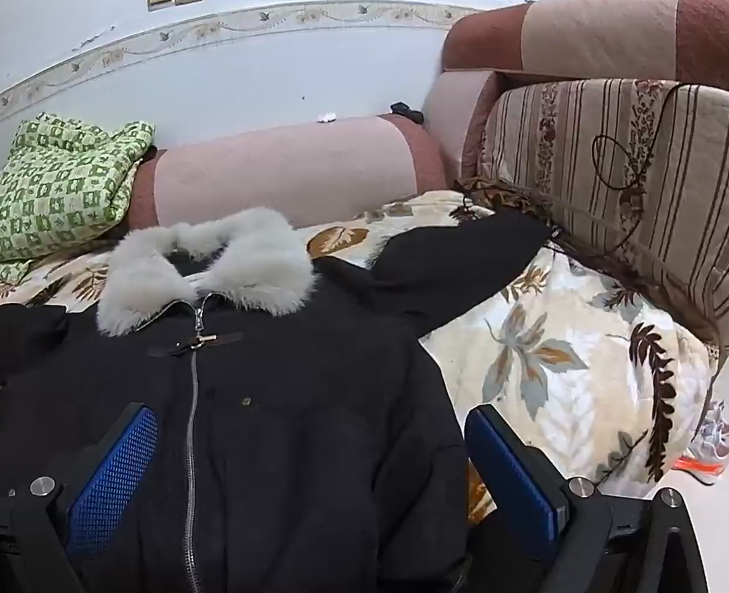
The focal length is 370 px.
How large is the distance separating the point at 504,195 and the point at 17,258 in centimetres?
115.5

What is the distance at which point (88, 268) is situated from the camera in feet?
2.074

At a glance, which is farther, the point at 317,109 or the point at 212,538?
the point at 317,109

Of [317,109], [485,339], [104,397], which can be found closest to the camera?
[104,397]

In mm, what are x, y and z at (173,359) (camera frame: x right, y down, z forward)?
(-225, 76, 396)

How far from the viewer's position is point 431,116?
3.284 ft

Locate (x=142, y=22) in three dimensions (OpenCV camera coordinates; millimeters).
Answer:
(-596, -795, 703)

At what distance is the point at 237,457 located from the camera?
0.811 feet

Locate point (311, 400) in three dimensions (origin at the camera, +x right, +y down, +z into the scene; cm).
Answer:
(-4.5, 9.0, 30.9)

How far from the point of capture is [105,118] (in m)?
0.797

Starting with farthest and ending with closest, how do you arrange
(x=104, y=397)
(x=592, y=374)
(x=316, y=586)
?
1. (x=592, y=374)
2. (x=104, y=397)
3. (x=316, y=586)

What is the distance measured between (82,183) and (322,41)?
0.762 metres

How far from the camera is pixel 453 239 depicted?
53.5cm

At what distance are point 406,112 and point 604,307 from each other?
31.95 inches

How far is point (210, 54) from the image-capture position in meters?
0.824

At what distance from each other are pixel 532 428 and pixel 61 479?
345mm

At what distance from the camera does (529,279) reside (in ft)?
1.714

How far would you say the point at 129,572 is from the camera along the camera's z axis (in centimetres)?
16.7

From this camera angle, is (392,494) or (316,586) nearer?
(316,586)

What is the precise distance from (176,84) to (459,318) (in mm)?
967

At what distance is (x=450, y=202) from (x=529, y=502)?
2.676 ft

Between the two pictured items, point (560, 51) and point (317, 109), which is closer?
point (560, 51)

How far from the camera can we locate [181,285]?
487 millimetres
